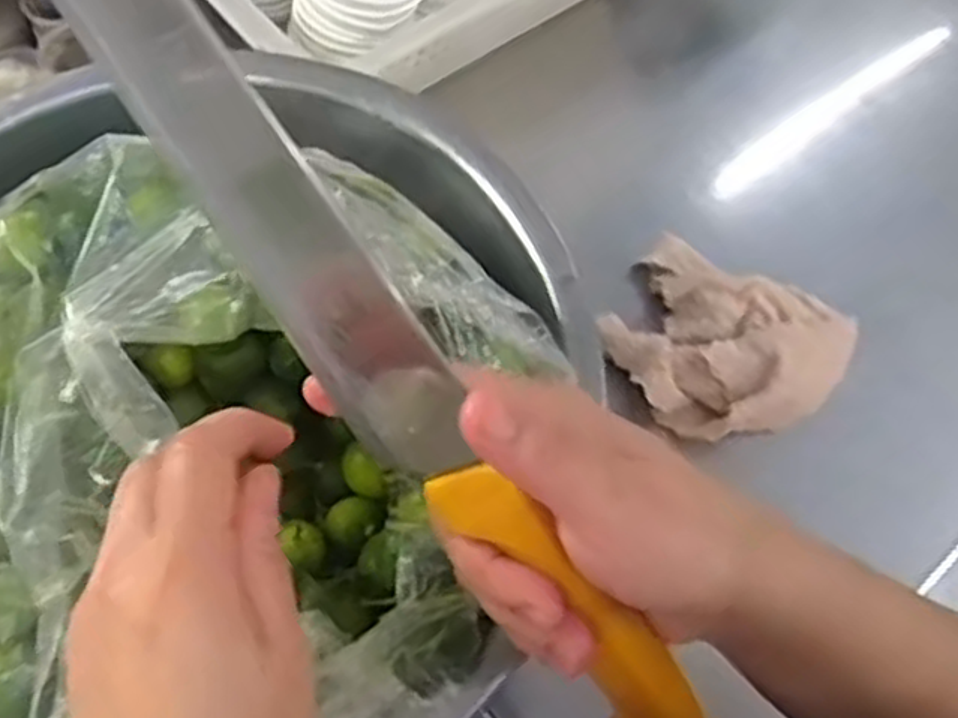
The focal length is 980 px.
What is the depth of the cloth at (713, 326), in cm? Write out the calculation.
Opposite edges: (601, 316), (820, 409)
True size ≈ 12.7 cm
Size in pixels = √((820 - 601)² + (409 - 316)²) = 238 px
Depth = focal length × true size / size in pixels = 980 × 12.7 / 238 = 52.3 cm
